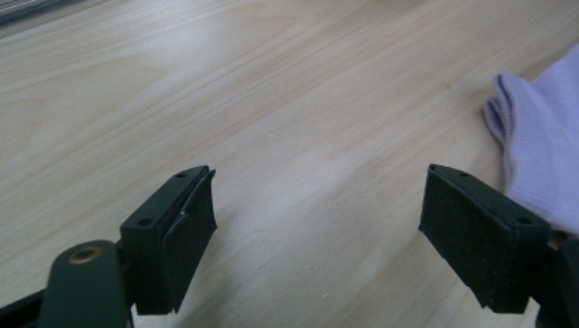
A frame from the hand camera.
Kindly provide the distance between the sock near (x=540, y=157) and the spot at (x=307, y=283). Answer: 11.4 cm
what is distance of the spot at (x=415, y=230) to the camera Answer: 12.3 cm
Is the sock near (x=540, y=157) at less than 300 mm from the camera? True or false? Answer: true
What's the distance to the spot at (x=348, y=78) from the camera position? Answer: 15.7 cm
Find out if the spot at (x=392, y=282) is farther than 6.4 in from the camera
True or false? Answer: false
